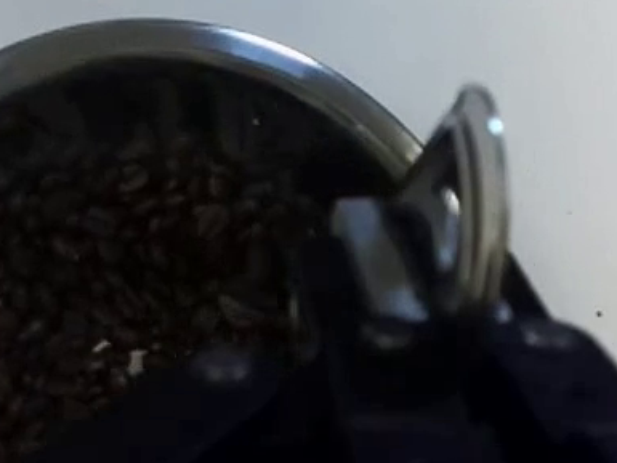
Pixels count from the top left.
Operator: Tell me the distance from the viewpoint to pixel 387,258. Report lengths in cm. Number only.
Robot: 15.6
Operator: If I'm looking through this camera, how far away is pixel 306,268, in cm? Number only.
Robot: 16.2
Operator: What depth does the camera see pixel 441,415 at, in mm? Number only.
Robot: 116
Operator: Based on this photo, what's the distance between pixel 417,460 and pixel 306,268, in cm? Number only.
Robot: 6.2
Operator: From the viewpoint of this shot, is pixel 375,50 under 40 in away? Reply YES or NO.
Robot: YES
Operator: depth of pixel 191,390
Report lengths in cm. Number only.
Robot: 11.8
